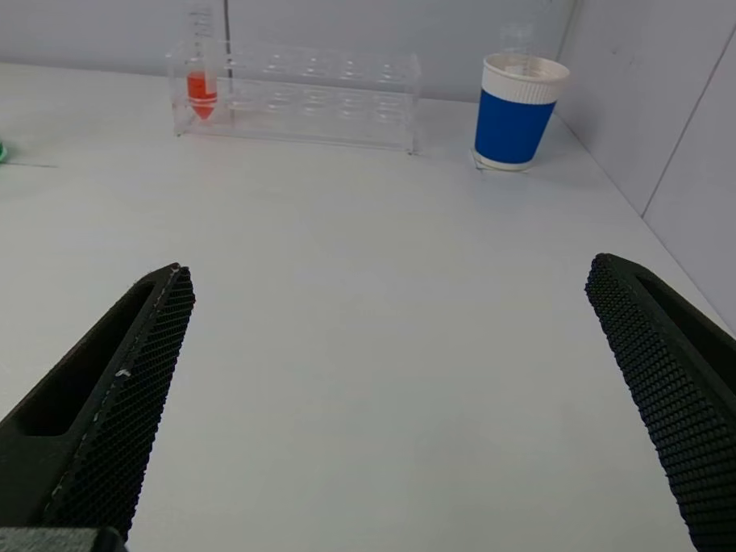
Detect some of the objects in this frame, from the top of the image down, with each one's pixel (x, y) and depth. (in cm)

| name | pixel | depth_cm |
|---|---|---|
| plastic centrifuge tube | [516, 38] | 63.2 |
| clear test tube rack | [264, 90] | 59.8 |
| blue paper cup | [520, 94] | 45.4 |

